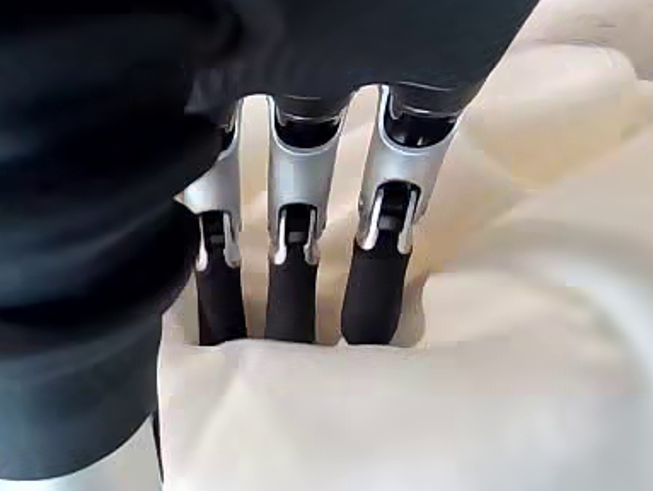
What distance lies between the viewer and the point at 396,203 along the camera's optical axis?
0.394 ft

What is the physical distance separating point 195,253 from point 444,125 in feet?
0.203

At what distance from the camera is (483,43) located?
71 millimetres

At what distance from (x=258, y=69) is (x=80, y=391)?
0.174ft

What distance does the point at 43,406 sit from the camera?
6.9 cm

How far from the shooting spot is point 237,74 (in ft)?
0.201

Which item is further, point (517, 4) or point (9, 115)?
point (517, 4)

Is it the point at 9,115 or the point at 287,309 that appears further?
the point at 287,309

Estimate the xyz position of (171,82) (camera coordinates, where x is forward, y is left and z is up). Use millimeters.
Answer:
(52, 16, 17)

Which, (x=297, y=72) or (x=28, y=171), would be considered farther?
(x=297, y=72)

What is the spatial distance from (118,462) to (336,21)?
0.261 ft

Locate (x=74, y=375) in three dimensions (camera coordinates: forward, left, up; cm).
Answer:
(6.8, 3.6, -1.9)

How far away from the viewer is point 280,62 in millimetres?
63

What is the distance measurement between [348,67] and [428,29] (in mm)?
10

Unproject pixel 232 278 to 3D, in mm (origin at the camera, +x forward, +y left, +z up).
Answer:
(126, 23, -8)

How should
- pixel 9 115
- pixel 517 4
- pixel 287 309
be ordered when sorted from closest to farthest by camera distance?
pixel 9 115 → pixel 517 4 → pixel 287 309

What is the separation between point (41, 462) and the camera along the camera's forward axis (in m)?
0.075

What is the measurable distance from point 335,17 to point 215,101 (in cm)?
1.7

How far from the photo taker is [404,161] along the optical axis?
114 millimetres

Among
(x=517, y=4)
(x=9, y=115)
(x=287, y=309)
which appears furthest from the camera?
(x=287, y=309)

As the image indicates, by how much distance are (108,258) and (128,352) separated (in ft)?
0.057

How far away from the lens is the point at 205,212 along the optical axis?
0.118m

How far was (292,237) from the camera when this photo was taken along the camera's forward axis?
124 mm
